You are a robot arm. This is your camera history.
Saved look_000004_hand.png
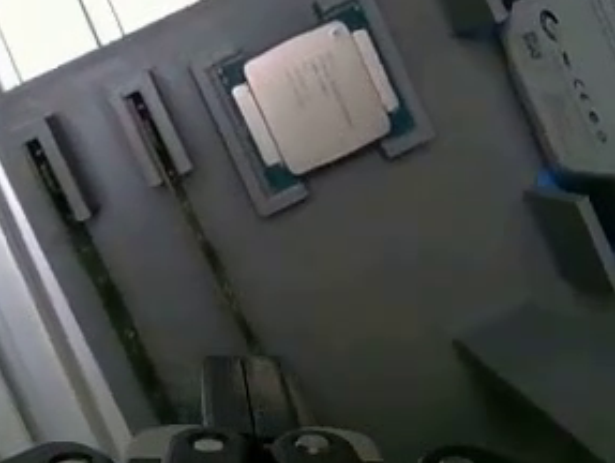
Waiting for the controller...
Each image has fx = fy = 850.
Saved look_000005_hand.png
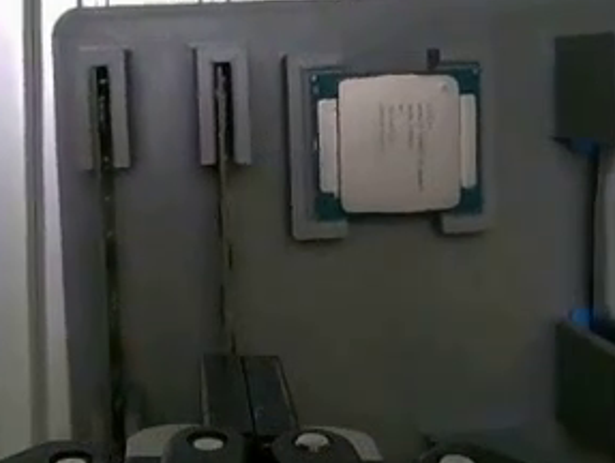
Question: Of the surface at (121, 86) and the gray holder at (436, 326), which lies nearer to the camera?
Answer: surface at (121, 86)

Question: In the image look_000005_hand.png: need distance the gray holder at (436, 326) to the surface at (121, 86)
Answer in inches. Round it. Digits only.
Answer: 5

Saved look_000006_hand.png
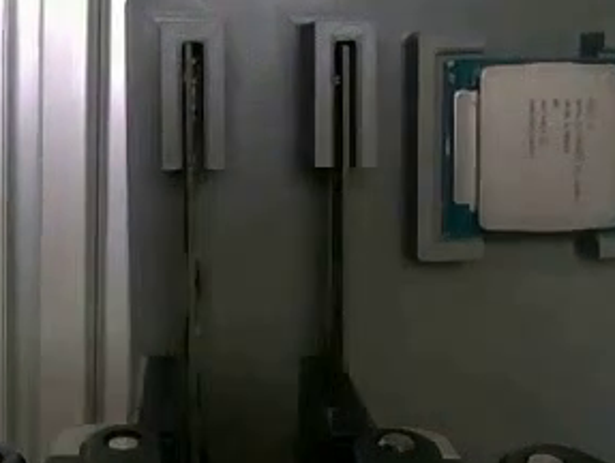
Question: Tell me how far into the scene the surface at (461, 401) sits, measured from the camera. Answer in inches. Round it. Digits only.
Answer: 10

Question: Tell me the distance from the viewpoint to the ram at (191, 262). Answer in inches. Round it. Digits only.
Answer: 9

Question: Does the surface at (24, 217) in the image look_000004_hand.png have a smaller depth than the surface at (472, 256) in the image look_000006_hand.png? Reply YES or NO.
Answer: NO

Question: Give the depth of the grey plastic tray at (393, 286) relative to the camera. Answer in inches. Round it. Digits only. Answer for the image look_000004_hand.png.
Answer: 12

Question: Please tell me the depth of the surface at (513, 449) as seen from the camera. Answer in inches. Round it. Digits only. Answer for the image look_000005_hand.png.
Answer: 12

